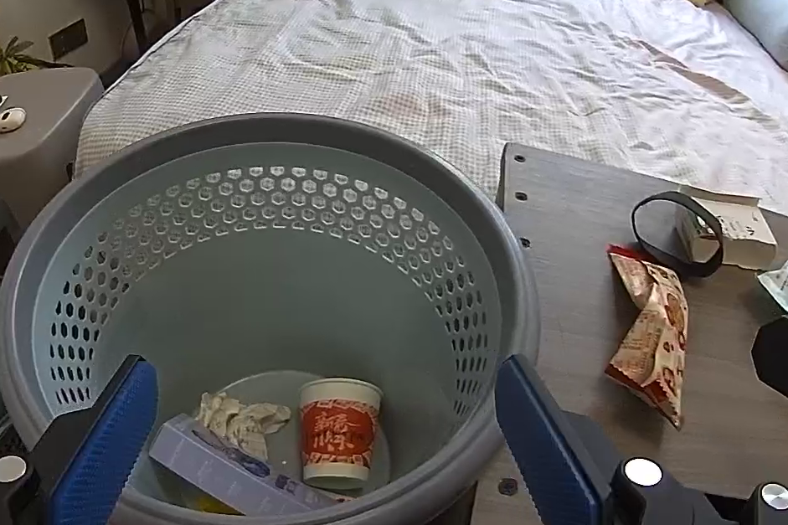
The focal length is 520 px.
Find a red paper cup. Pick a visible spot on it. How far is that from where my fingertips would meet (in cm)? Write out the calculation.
Where the fingertips would meet: at (325, 376), depth ≈ 13.1 cm
Red paper cup: at (339, 432), depth ≈ 38.4 cm
Ahead = object depth − fingertip depth = 38.4 − 13.1 = 25.3 cm
Right of the fingertips ≈ 1.1 cm
Down from the fingertips ≈ 11.4 cm
Total distance = √(ahead² + right² + down²) = √(25.3² + 1.1² + 11.4²) = 27.8 cm
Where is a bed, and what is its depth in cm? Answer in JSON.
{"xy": [491, 46], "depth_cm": 70.1}
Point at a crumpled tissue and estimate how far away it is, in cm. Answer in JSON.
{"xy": [240, 410], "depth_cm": 42.9}
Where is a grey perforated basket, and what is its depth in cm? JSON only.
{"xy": [265, 138], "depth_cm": 33.2}
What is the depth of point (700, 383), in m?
0.21
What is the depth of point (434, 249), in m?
0.32
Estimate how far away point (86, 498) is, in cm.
7.5
